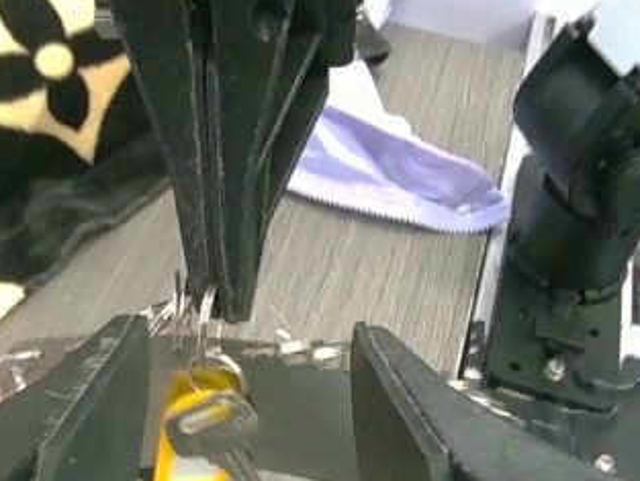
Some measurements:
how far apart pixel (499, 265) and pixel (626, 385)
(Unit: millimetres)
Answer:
101 millimetres.
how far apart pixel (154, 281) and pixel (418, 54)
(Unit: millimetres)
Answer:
318 millimetres.
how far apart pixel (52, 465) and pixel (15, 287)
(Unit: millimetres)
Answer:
383 millimetres.
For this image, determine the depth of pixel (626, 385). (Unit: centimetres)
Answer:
44 centimetres.
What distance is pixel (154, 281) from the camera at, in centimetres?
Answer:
46 centimetres.
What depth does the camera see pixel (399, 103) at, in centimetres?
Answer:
61 centimetres.
